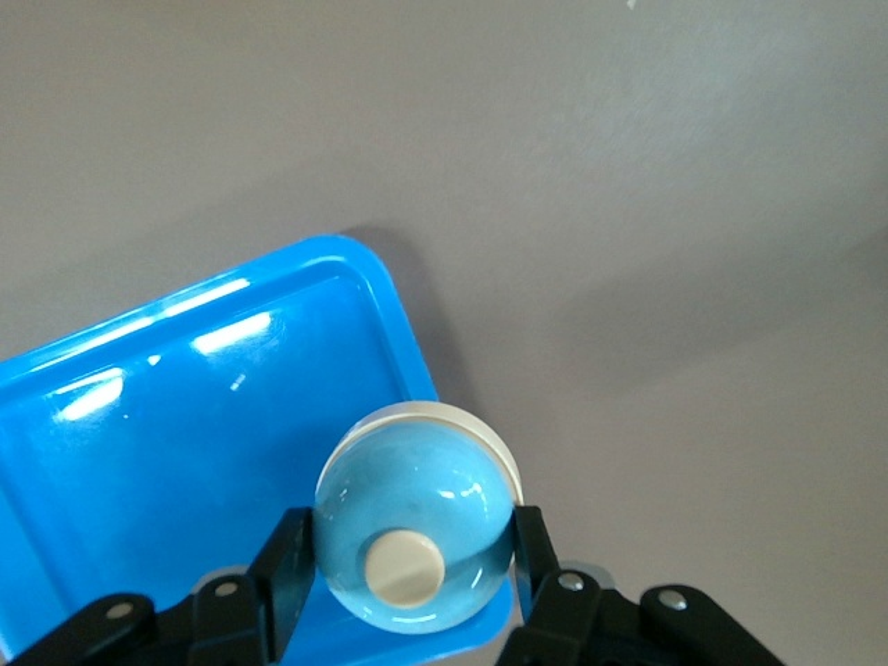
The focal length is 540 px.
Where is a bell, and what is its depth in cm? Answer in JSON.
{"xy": [408, 534], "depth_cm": 12.7}
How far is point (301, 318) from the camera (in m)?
0.326
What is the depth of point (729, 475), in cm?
33.0
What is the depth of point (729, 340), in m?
0.316
